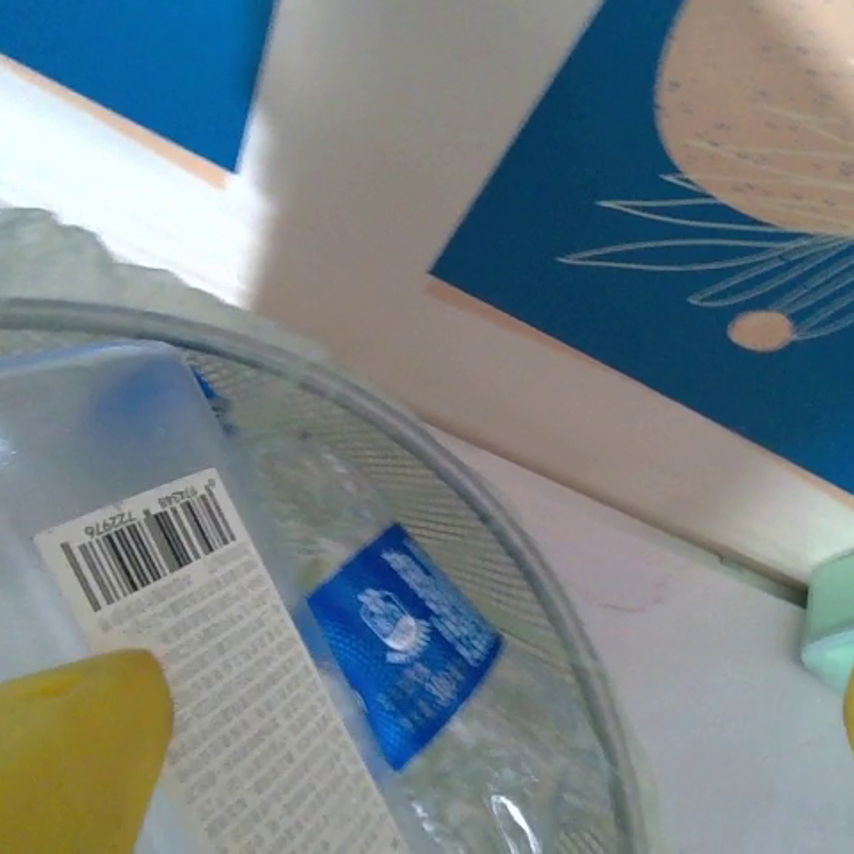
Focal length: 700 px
Input: For alignment with the blue label at (401, 641), what lateral step should the arm take?
A: 22 mm to the right
B: 22 mm to the left
Output: B
Input: How far must I push the gripper forward so the fingertips line up with the blue label at (401, 641)?
A: 94 mm
B: 47 mm
Output: B
